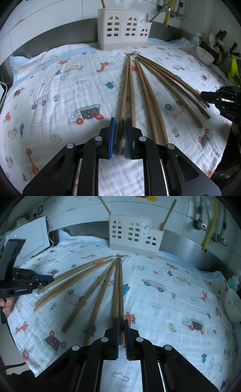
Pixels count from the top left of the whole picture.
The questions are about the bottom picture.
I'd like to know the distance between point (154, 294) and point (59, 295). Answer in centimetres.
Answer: 19.1
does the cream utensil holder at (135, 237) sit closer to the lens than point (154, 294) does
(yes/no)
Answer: no
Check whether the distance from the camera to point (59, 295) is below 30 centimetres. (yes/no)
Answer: yes
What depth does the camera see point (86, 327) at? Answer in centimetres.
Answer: 12.3
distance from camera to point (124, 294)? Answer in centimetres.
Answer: 16.8
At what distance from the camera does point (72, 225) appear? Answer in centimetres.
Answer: 35.4
